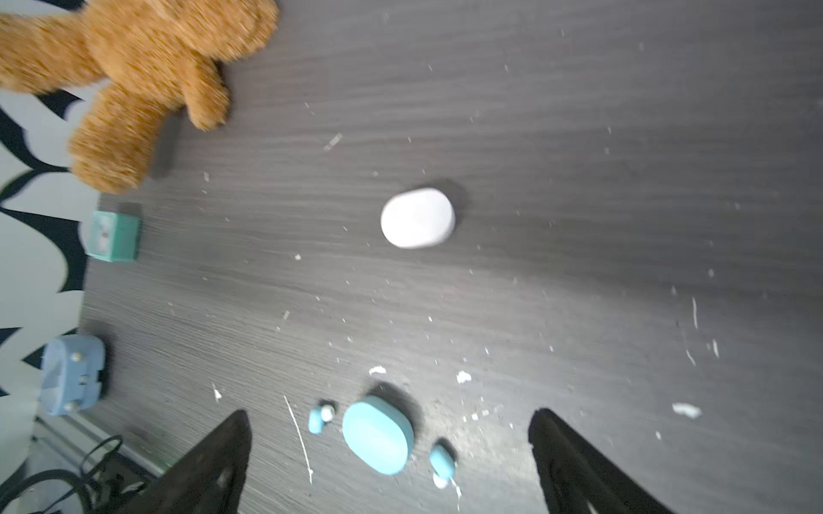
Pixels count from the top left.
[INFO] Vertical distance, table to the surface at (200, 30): 5.4 cm
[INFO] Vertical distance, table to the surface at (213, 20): 5.2 cm
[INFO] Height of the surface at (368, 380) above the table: 0.0 cm
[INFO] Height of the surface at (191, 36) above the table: 5.4 cm
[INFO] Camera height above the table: 24.1 cm
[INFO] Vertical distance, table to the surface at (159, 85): 4.7 cm
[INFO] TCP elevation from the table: 15.0 cm
